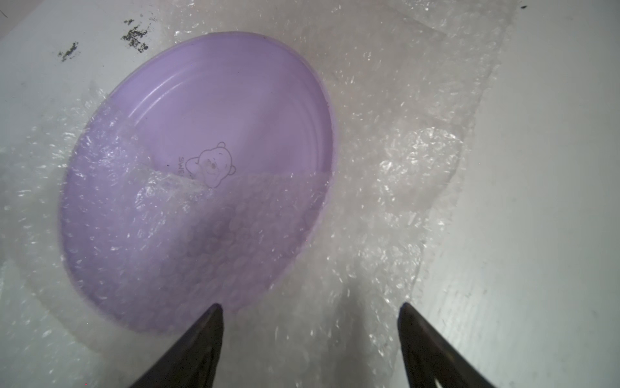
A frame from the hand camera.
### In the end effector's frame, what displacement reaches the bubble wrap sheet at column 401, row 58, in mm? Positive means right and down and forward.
[73, -97, 134]

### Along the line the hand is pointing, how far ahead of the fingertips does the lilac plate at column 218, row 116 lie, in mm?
128

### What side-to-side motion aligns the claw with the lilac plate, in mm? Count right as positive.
-76

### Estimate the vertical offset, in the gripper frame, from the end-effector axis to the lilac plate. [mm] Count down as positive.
-57

